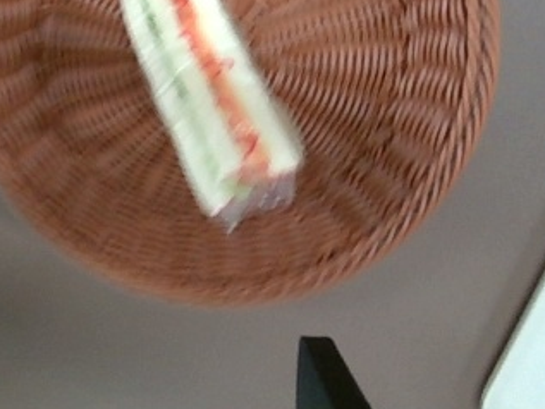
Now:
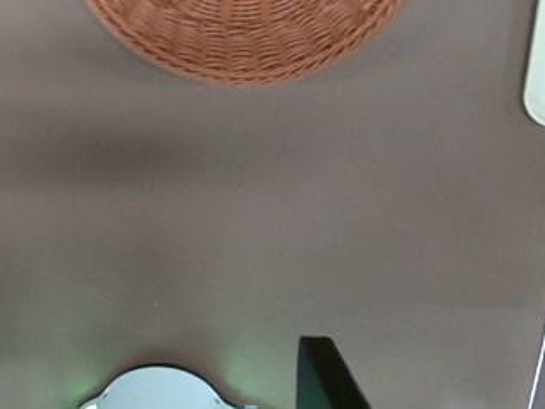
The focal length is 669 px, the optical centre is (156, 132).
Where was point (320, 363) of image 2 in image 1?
on the gripper
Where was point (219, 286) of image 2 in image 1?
out of view
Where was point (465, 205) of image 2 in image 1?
out of view
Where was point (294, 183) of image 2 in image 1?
[176, 406]
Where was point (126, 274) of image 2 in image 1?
out of view
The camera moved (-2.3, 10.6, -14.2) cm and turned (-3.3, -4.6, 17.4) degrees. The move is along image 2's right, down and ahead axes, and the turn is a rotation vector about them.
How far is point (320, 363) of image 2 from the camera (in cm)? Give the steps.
In image 1: it moves with the camera, so can't triangulate
Estimated depth: about 13.1 cm
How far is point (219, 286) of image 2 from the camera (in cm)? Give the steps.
In image 1: out of view, so can't triangulate
Estimated depth: about 68.9 cm
